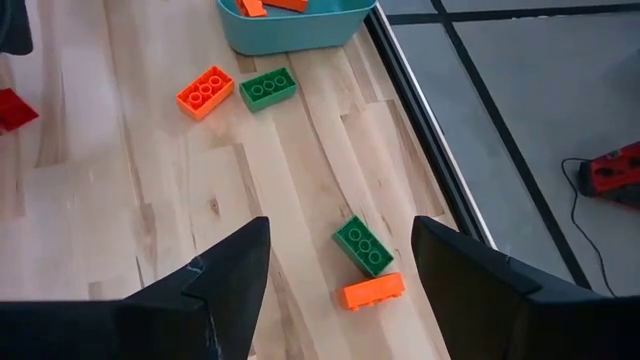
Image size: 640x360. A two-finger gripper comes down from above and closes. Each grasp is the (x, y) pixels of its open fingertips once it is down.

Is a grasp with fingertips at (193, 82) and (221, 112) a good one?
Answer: Yes

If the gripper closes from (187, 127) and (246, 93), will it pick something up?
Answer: No

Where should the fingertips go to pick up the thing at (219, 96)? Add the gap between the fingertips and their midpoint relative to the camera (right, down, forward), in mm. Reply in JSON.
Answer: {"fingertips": [[178, 117], [236, 82]], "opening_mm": 84, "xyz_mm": [-132, -93, 390]}

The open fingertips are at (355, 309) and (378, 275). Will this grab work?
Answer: No

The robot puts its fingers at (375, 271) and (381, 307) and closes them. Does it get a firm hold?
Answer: Yes

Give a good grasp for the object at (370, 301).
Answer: [[360, 271], [373, 313]]

